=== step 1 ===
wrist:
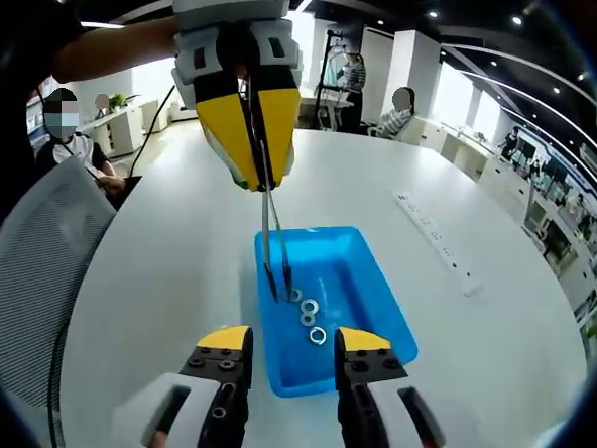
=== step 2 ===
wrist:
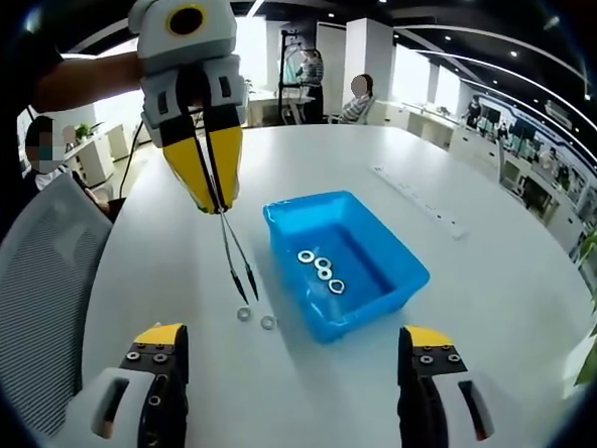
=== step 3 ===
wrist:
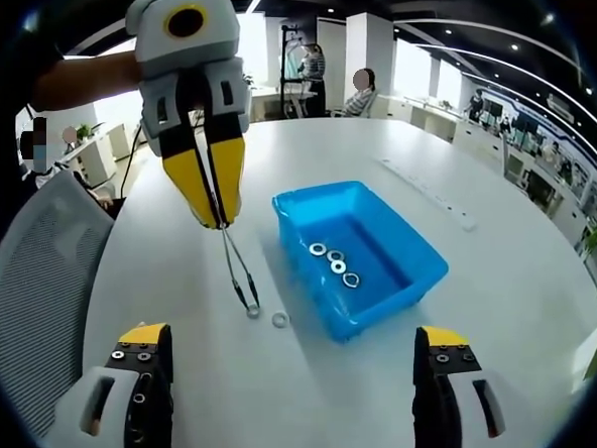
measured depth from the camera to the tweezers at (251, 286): 0.20 metres
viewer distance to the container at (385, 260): 0.23 metres
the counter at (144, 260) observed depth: 0.22 metres
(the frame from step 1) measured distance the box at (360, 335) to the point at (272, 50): 0.16 metres
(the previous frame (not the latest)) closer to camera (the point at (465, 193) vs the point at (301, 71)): The point at (465, 193)
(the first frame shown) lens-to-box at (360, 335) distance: 0.09 metres
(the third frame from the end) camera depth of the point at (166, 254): 0.25 metres
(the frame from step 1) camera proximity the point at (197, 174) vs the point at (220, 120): The point at (220, 120)
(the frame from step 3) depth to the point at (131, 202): 0.34 metres
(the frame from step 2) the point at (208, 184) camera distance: 0.11 metres
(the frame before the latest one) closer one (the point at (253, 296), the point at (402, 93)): The point at (253, 296)
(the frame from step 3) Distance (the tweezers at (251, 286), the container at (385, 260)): 0.15 metres
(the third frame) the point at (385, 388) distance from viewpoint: 0.12 metres
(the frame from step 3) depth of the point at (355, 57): 3.10 metres
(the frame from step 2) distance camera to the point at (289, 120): 2.33 metres
